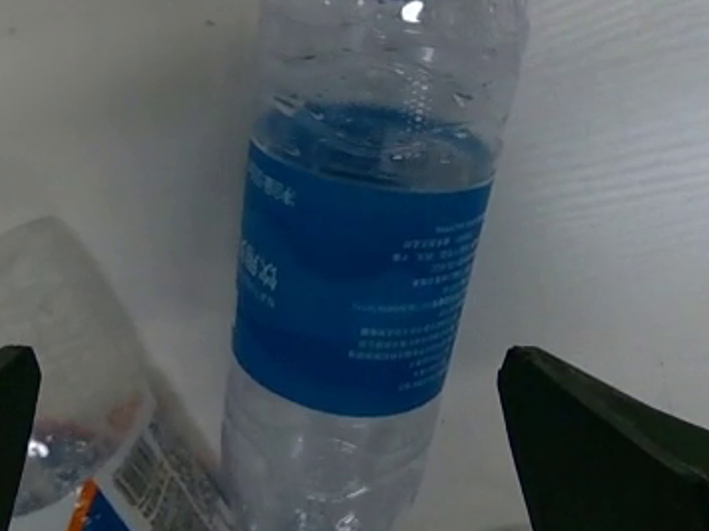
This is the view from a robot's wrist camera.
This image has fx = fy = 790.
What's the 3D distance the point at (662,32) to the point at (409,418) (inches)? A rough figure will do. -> 5 in
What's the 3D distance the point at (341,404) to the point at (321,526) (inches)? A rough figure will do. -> 2 in
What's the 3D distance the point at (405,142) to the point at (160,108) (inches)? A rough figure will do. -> 4 in
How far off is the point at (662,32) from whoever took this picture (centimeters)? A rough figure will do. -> 21 cm
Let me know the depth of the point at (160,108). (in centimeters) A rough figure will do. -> 23 cm
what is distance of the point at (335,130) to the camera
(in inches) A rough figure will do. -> 7 in
